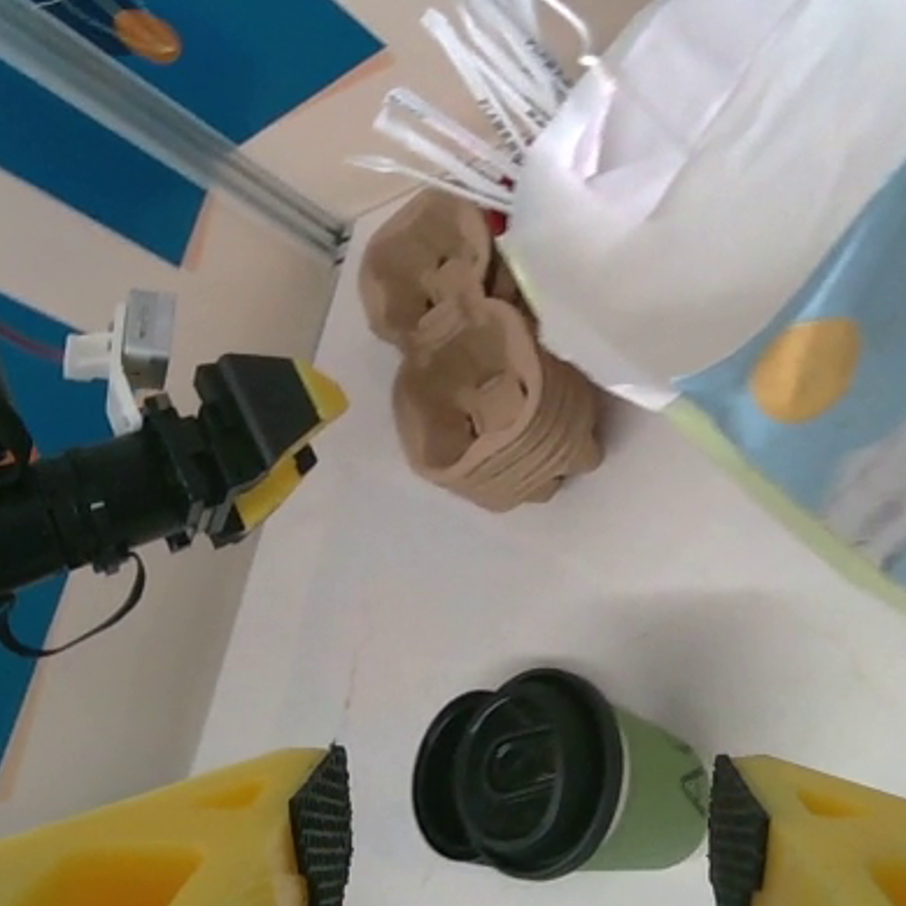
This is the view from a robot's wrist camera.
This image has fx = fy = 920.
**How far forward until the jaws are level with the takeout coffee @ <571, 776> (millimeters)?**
203mm

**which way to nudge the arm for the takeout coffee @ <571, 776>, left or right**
Right

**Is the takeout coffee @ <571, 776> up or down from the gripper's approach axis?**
Down

